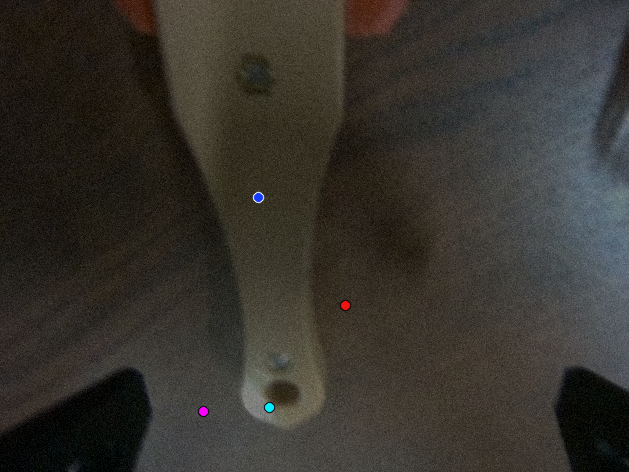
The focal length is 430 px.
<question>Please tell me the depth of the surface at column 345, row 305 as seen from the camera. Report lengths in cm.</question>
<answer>13.1</answer>
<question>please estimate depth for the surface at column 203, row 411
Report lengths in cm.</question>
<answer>15.8</answer>
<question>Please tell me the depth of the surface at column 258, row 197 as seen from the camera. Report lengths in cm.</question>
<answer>9.7</answer>
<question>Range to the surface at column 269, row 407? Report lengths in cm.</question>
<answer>13.1</answer>
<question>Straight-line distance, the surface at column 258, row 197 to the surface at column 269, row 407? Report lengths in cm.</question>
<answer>6.9</answer>
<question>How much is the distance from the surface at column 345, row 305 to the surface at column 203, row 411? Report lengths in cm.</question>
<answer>7.0</answer>
